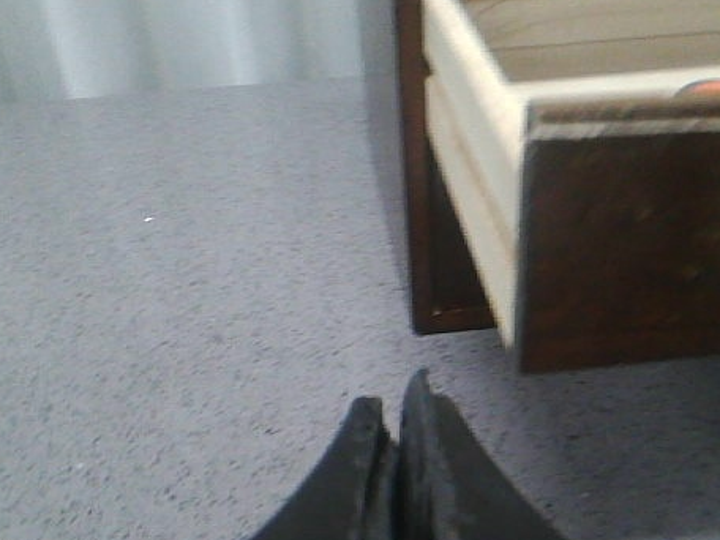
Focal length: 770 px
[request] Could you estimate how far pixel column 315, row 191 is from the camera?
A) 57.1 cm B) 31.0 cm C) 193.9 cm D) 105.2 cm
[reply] A
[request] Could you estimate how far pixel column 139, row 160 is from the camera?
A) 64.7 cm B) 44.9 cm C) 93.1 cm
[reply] A
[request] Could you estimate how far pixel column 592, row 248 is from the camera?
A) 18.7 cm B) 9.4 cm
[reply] A
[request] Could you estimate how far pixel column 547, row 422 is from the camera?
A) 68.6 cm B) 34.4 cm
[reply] B
